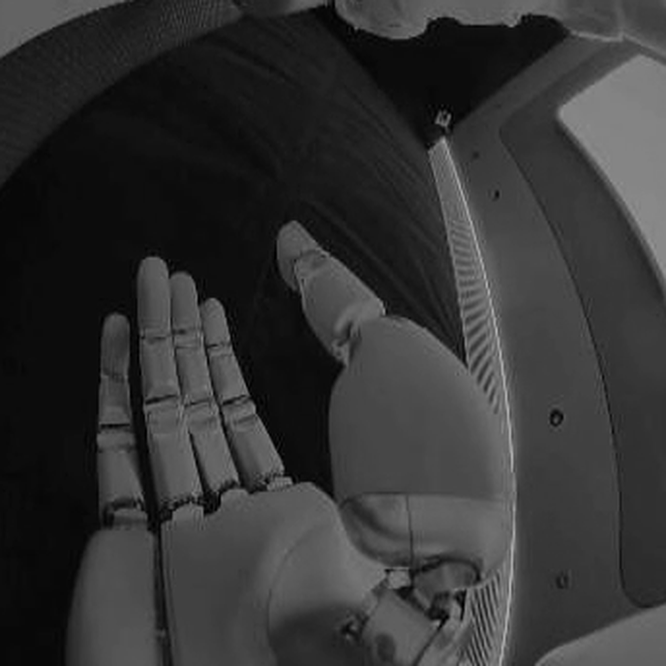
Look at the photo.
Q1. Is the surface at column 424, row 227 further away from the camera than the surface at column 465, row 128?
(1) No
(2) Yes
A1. (1) No

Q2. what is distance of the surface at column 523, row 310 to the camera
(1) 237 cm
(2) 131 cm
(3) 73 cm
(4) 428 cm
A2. (2) 131 cm

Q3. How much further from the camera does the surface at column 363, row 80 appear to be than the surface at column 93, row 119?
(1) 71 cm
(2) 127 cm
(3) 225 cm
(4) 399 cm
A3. (2) 127 cm

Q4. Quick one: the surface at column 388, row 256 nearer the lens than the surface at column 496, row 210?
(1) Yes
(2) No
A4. (1) Yes

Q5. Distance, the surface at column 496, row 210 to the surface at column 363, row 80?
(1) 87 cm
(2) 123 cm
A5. (2) 123 cm

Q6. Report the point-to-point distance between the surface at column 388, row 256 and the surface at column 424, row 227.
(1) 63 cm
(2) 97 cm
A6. (1) 63 cm

